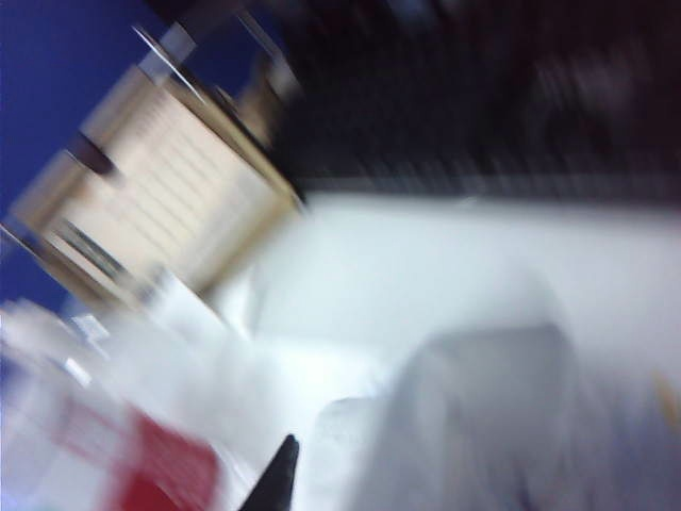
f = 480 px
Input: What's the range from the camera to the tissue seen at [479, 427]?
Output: ~20.8 cm.
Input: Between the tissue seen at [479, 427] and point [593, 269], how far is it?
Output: ~8.5 cm.
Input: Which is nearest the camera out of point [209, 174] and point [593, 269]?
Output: Point [593, 269].
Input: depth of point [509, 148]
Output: ~23.4 cm.
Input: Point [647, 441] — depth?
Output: ~16.6 cm.
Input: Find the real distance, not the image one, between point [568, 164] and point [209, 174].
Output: ~28.5 cm.
